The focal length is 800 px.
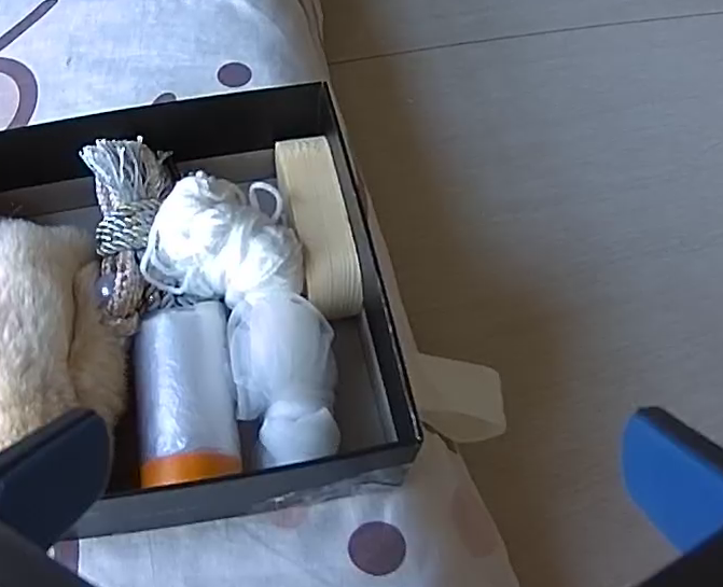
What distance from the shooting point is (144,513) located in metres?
0.29

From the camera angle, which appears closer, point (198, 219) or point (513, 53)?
point (198, 219)

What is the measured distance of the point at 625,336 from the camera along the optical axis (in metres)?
0.56

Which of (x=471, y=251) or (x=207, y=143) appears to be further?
(x=471, y=251)

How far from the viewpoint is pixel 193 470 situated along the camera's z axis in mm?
303

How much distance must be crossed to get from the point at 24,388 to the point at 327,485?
121mm

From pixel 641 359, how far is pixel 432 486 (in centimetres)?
27.1

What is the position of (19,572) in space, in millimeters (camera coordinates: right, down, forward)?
(-31, 26, 65)

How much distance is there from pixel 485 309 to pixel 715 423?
19.0 cm

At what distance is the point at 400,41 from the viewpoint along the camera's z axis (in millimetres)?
691

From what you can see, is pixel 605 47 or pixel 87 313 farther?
pixel 605 47

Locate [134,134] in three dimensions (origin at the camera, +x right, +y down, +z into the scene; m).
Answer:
(-0.106, -0.073, 0.359)

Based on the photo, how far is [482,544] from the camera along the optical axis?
1.150 ft

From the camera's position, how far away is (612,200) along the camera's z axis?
617 mm

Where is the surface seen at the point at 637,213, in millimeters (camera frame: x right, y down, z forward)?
(220, -61, 612)

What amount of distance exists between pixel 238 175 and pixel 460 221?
24.7cm

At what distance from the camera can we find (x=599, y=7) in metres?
0.72

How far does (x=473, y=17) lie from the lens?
0.71 metres

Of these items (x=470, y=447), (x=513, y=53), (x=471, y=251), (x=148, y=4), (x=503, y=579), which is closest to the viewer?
(x=503, y=579)

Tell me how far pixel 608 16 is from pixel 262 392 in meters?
0.57

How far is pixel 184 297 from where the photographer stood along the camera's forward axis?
34.2cm

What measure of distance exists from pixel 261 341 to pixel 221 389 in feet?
0.09

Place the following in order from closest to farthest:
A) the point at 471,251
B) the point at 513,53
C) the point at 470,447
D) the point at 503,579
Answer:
the point at 503,579 < the point at 470,447 < the point at 471,251 < the point at 513,53
